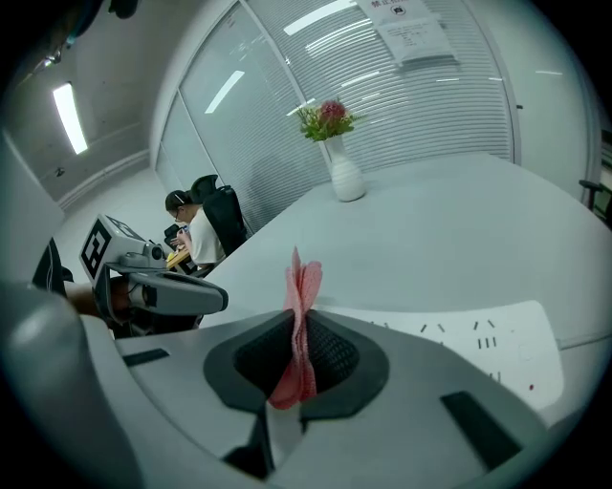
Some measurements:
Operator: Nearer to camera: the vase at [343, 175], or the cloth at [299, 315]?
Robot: the cloth
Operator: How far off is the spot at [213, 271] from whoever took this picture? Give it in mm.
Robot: 423 millimeters
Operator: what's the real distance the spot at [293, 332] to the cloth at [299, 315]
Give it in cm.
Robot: 1.6 centimeters
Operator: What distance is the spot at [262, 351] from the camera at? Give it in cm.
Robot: 6.9 centimeters
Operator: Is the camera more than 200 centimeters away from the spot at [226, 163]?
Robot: no
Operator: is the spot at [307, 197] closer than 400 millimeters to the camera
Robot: no
